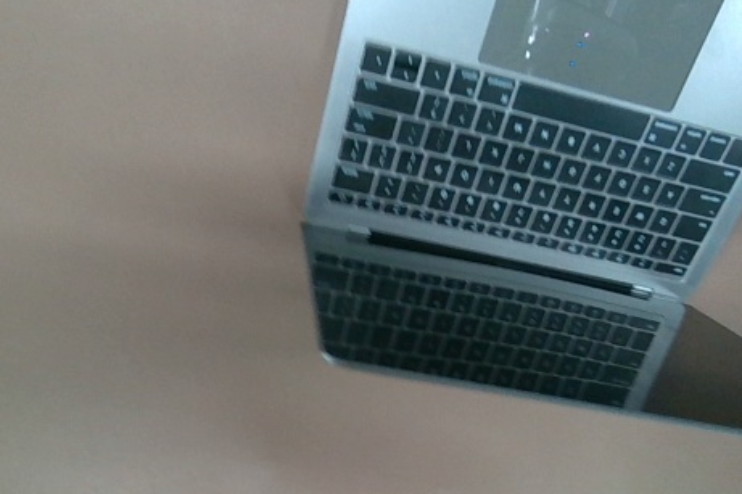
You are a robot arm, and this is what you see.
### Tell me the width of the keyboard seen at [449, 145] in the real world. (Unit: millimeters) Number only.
100

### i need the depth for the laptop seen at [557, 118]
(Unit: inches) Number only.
15.6

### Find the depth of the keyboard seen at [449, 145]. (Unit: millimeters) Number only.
402

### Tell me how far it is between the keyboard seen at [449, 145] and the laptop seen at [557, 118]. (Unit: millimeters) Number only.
71

